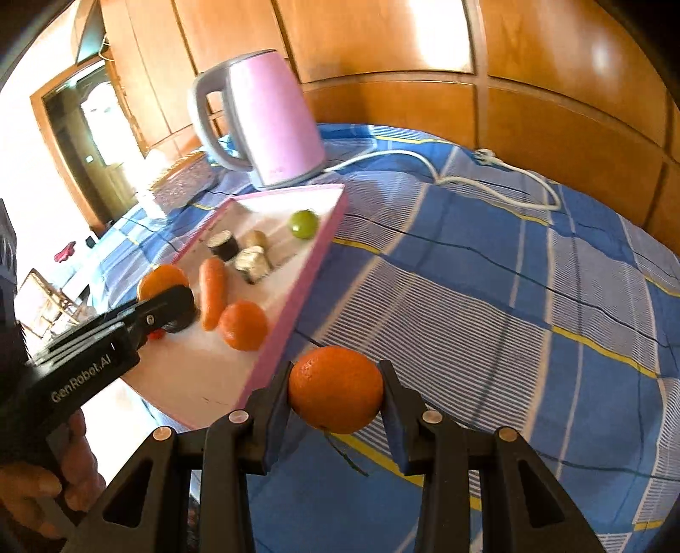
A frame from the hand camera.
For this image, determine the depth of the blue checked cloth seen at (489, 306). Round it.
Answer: 0.19 metres
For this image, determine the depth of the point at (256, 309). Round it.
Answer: 0.19 metres
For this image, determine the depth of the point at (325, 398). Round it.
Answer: 0.09 metres
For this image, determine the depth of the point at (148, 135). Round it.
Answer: 0.89 metres
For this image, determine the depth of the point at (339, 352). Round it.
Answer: 0.10 metres
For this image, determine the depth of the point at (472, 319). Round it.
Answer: 0.19 metres
